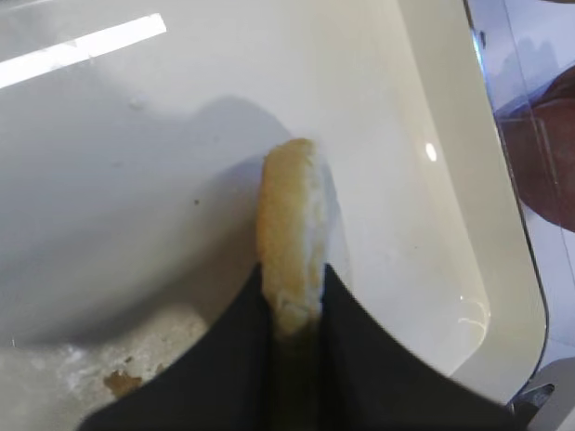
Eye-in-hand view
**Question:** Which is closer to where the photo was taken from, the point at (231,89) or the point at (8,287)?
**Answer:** The point at (8,287).

